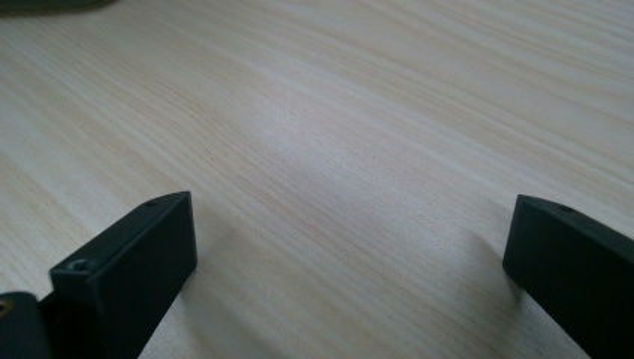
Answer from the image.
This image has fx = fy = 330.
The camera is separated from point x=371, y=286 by 0.09 metres.
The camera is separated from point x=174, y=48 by 0.14 metres.
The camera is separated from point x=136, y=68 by 0.13 metres.
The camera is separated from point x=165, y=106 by 0.12 metres.
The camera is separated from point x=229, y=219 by 0.10 metres.
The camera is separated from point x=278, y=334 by 0.09 metres.
